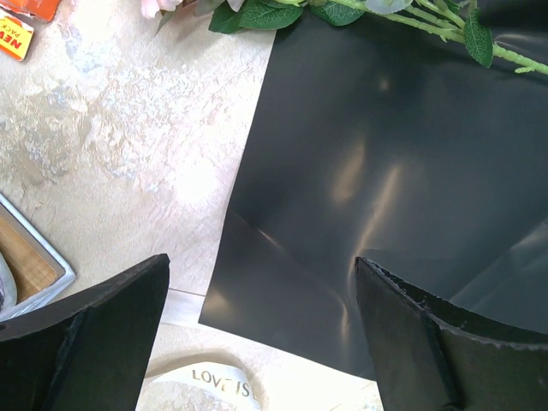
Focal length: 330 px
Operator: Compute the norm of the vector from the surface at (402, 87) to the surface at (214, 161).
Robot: About 143 mm
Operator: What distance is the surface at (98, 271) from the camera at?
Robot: About 247 mm
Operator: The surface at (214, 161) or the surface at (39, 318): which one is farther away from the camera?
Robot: The surface at (214, 161)
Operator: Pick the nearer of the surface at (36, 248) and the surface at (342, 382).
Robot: The surface at (36, 248)
